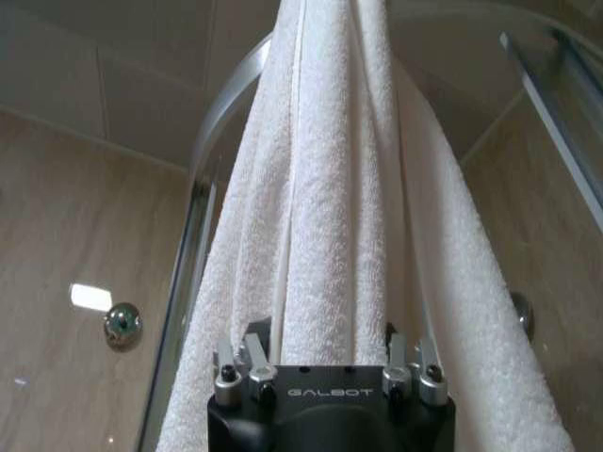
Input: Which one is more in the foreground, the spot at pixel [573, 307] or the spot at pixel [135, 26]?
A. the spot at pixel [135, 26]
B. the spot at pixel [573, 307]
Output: B. the spot at pixel [573, 307]
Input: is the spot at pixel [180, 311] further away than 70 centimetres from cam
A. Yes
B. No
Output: B. No
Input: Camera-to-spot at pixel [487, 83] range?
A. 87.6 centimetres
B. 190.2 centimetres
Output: A. 87.6 centimetres
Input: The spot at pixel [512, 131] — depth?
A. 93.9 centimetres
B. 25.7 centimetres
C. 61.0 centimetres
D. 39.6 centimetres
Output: A. 93.9 centimetres
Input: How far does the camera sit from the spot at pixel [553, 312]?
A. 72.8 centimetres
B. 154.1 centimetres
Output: A. 72.8 centimetres
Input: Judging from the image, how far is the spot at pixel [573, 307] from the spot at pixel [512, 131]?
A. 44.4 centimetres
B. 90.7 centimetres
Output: A. 44.4 centimetres
